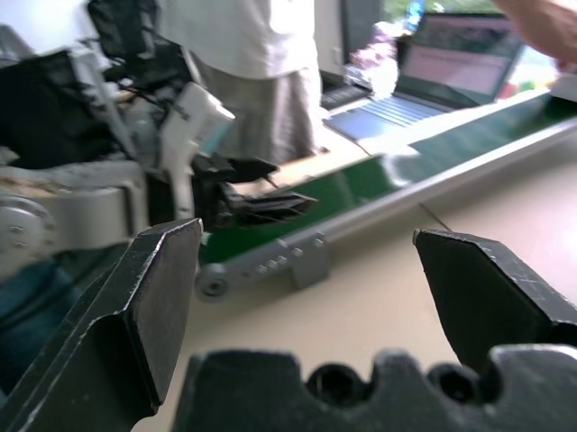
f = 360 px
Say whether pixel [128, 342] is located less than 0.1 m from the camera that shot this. yes
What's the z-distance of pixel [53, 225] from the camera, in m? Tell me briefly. The estimated depth of pixel [53, 225] from the camera is 0.221 m.
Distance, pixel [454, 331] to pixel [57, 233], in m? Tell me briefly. distance from pixel [454, 331] to pixel [57, 233] is roughly 0.232 m
